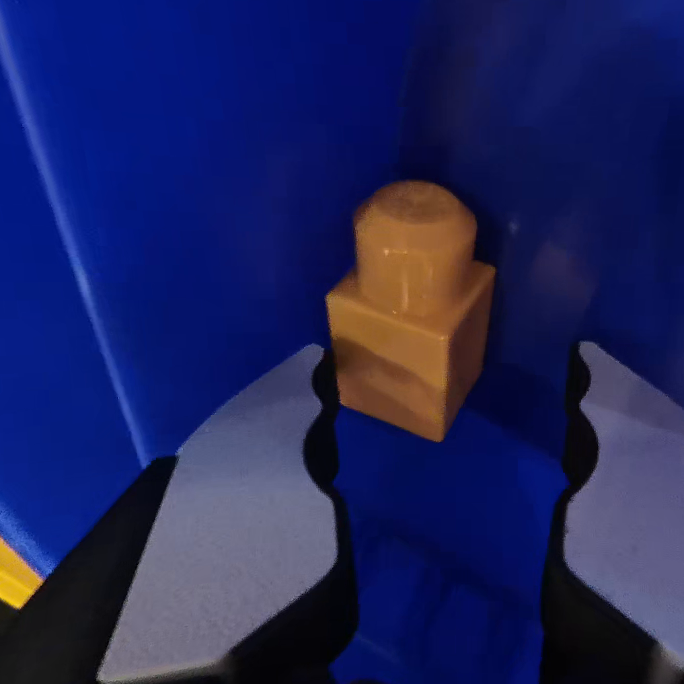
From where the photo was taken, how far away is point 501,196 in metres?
0.123

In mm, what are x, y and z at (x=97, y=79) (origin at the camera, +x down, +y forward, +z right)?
(-28, 69, -25)

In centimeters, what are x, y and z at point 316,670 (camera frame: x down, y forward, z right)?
(3.6, 5.9, -0.2)

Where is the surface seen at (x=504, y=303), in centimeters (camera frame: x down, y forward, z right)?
(-1.0, 14.0, 4.5)

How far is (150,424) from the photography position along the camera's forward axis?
11.4 centimetres

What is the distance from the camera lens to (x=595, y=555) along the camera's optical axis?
0.065 metres

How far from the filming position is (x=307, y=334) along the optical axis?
144mm

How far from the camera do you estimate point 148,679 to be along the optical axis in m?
0.063

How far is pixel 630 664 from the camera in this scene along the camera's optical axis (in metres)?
0.056

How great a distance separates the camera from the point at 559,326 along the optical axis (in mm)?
134

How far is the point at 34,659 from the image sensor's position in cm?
6.8

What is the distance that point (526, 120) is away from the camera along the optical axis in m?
0.110
